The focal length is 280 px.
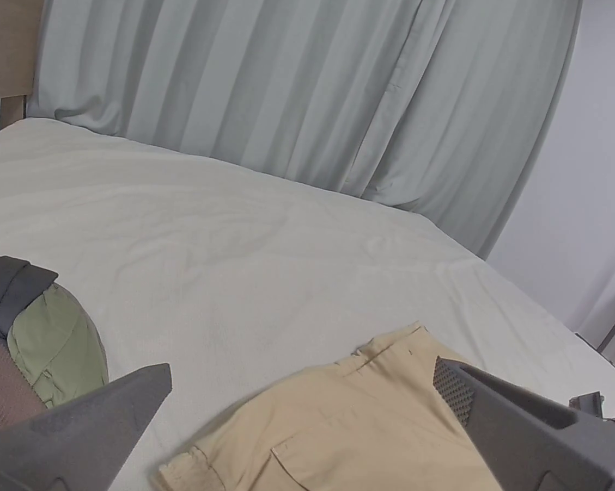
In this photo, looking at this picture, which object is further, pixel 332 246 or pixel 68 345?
pixel 332 246

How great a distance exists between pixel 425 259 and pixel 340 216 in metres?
0.320

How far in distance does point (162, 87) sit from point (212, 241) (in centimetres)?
77.4

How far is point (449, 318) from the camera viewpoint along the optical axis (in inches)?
22.51

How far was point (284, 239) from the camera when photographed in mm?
630

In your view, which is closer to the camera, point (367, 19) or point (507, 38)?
point (367, 19)

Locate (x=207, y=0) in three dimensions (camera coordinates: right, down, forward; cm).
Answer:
(-35.2, -86.9, 75.3)

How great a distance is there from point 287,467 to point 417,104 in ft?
4.814

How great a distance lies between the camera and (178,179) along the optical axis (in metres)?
0.712

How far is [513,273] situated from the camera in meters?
1.755

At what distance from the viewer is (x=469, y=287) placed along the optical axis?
2.597ft

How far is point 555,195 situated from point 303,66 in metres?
1.811

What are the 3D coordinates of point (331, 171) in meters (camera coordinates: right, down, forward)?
(0.116, -0.357, 1.325)

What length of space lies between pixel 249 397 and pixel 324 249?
17.29 inches

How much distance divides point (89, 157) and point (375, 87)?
1.147m

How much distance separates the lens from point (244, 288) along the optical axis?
1.376 ft

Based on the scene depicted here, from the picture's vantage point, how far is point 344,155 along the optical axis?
129.4 cm

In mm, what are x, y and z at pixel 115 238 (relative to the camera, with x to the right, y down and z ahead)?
(-301, -8, 389)

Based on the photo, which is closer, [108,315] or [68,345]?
[68,345]

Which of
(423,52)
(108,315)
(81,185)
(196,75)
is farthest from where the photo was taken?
(423,52)

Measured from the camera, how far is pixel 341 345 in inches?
15.15

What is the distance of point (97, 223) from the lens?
39.7 cm

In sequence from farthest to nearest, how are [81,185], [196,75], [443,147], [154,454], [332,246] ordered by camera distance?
1. [443,147]
2. [196,75]
3. [332,246]
4. [81,185]
5. [154,454]
